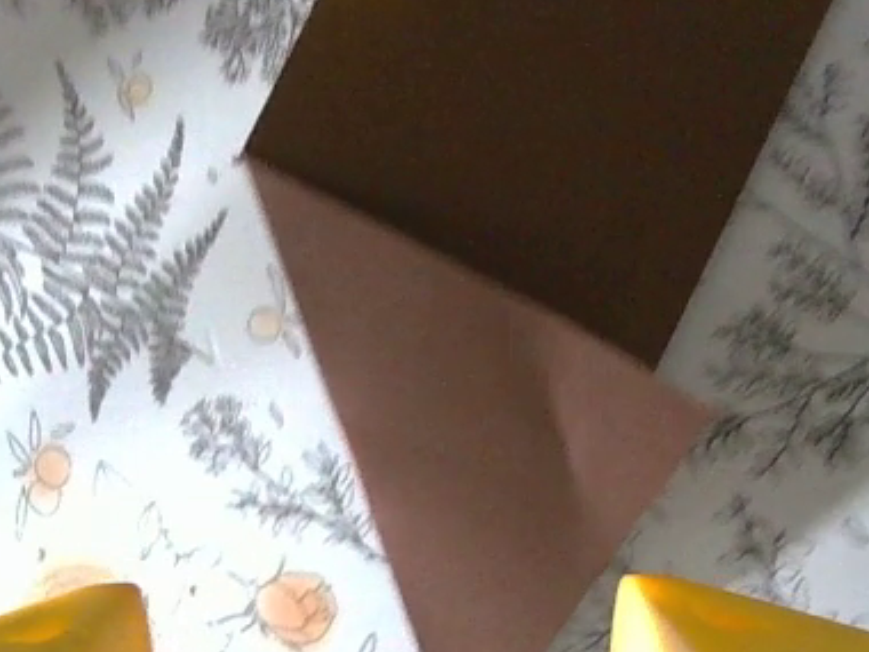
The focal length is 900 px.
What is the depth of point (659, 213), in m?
0.183
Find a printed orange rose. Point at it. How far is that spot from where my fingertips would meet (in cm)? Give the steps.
Where the fingertips would meet: at (384, 625), depth ≈ 9.3 cm
Printed orange rose: at (291, 605), depth ≈ 20.3 cm
Forward = object depth − fingertip depth = 20.3 − 9.3 = 11.0 cm
Right of the fingertips ≈ -2.0 cm
Down from the fingertips ≈ 3.7 cm
Total distance = √(forward² + right² + down²) = √(11.0² + (-2.0)² + 3.7²) = 11.8 cm
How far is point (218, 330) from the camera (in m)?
0.218
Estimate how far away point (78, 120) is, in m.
0.240
